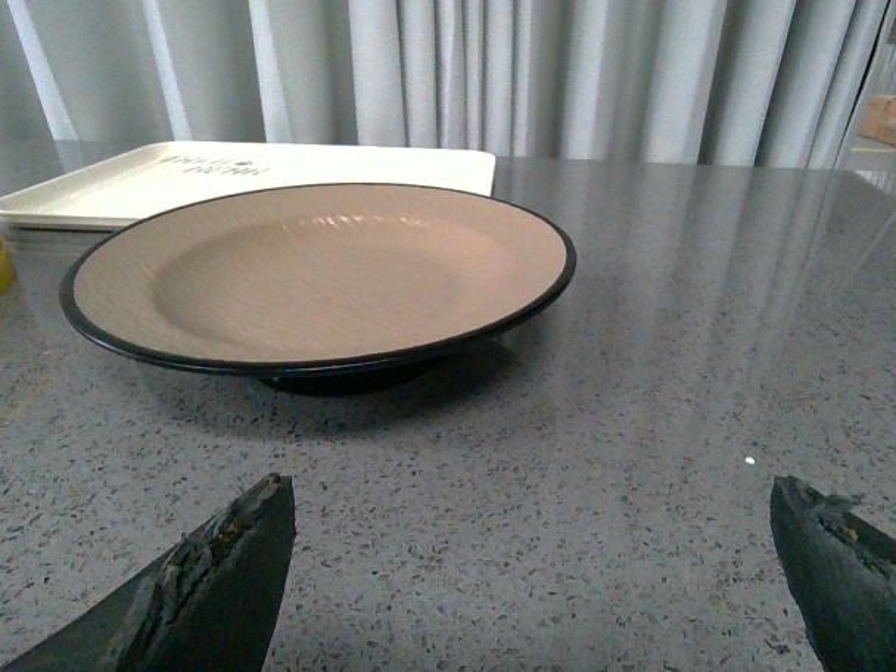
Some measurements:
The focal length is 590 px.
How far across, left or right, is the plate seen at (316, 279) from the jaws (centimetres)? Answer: 9.3 centimetres to the left, roughly.
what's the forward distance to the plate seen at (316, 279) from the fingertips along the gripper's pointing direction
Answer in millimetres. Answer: About 222 millimetres, forward only.
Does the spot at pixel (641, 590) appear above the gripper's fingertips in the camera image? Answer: No.
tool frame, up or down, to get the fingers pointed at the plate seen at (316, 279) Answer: Move the gripper down.
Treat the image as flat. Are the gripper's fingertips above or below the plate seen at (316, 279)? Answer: In the image, the gripper's fingertips are below the plate seen at (316, 279).
